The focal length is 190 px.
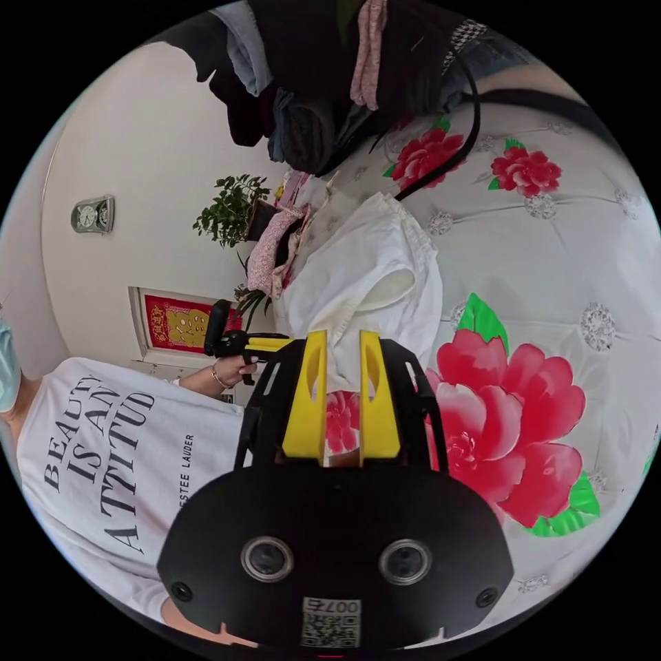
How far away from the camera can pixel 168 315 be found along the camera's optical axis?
1.846 meters

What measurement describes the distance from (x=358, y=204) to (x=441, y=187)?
0.226 m

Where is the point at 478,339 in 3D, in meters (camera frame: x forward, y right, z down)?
(0.165, 0.153, 0.003)

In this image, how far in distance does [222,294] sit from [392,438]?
2131mm

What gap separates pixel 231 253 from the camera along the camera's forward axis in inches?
61.28

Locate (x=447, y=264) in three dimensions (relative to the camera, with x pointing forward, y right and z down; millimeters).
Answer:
(204, 146, -90)

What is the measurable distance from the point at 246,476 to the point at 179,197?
2.027 metres

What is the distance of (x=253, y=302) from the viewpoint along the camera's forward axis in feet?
5.791

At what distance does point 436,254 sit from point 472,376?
145mm

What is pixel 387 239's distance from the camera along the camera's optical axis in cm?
23.8

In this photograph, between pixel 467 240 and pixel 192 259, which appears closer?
pixel 467 240

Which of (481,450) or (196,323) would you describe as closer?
(481,450)

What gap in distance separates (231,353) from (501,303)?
0.471 meters

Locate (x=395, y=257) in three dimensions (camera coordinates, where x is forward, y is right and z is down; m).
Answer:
(0.228, 0.084, -0.102)

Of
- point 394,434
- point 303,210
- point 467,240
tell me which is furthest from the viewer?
point 303,210

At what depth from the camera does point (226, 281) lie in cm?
172.0

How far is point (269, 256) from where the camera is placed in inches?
26.82

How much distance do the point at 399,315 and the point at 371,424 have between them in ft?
0.615

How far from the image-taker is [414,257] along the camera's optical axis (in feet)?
0.708

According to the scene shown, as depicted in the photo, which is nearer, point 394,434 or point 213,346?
point 394,434

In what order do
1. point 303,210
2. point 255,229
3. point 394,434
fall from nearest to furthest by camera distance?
point 394,434, point 303,210, point 255,229

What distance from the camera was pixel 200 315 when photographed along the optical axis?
201.0cm

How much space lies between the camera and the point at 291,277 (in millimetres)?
698
